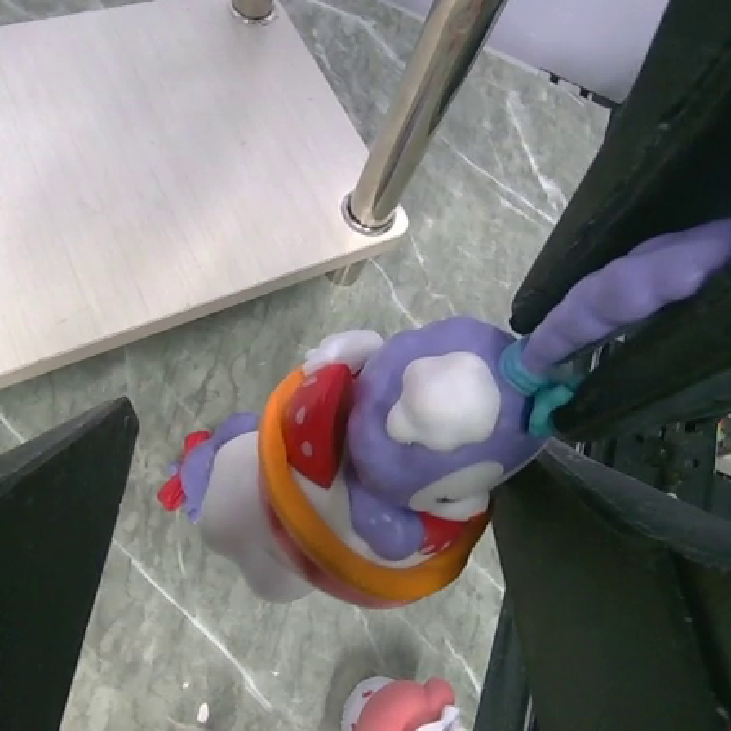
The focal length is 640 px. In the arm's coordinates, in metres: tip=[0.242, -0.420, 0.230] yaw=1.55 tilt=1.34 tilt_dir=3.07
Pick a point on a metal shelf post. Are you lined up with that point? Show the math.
Metal shelf post: pixel (429, 80)
Where the gripper would land if it went straight down: (303, 419)
Offset right in the picture ≈ 0.054 m
Offset up in the picture ≈ 0.160 m
Picture right, in the arm's axes = (cos(yaw), sin(yaw)) = (cos(1.55), sin(1.55)) = (0.021, 1.000)
Picture up, in the arm's axes = (-sin(yaw), cos(yaw)) = (-1.000, 0.021)
Move = offset right × picture right + offset up × picture up = 0.054 × (0.021, 1.000) + 0.160 × (-1.000, 0.021) = (-0.159, 0.057) m
Goal = tip + move = (0.242, -0.420) + (-0.159, 0.057) = (0.083, -0.363) m
Length of the move = √((-0.159)² + 0.057²) = 0.169 m
Lined up (within 0.02 m)? 0.169 ≥ 0.02, so no
